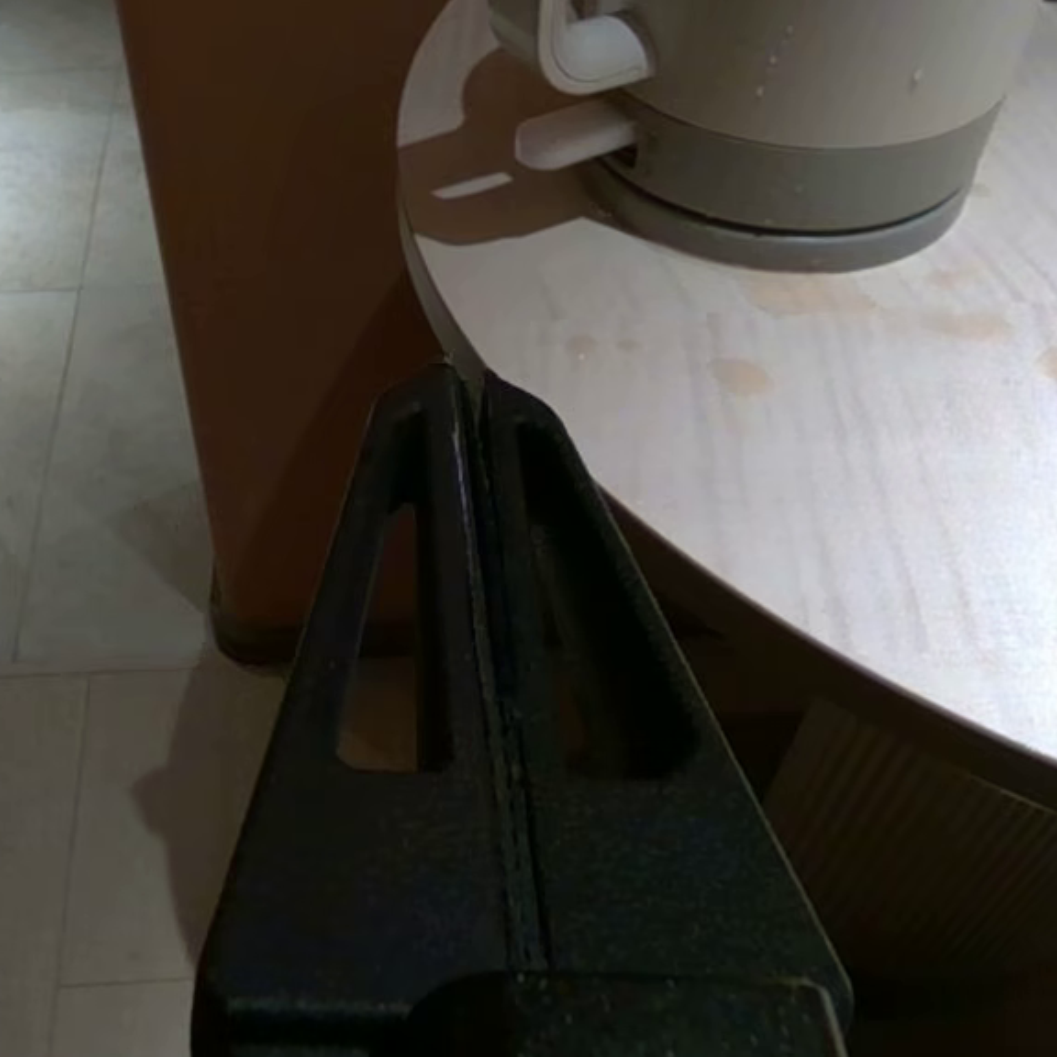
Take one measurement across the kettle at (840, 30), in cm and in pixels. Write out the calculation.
Real span ≈ 16.4 cm
Endpoints: (494, 30), (1030, 30)
Span in pixels = 1030 - 494 = 536 px
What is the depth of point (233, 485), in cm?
102.1
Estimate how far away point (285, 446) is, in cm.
99.1
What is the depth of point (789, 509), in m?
0.336
